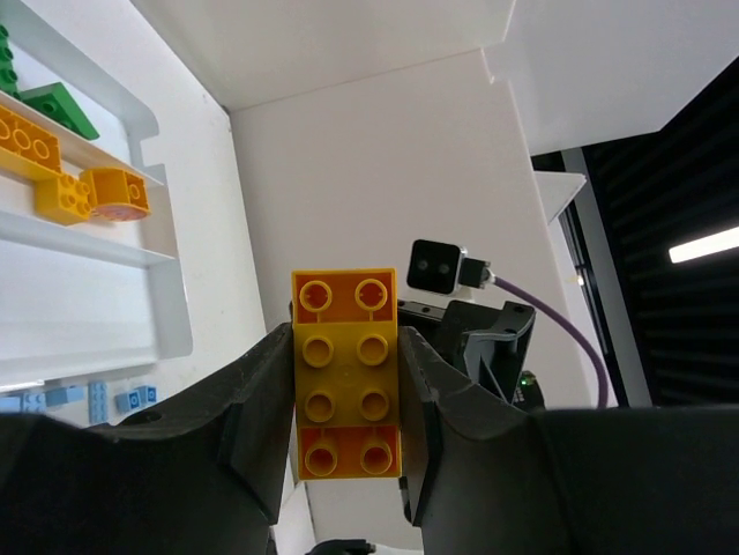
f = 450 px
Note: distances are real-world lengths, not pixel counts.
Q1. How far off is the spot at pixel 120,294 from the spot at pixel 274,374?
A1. 36.3 centimetres

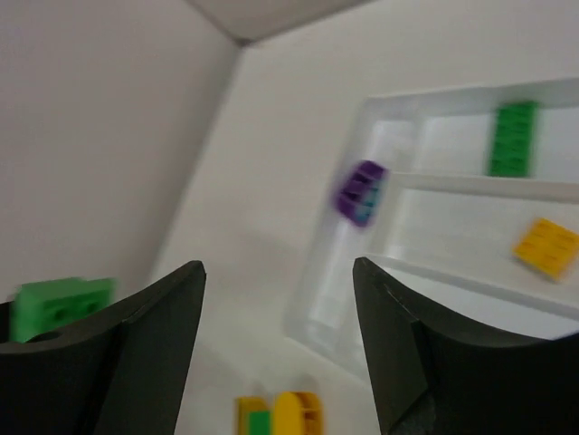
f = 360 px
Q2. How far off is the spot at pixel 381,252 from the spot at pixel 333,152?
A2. 16.4 centimetres

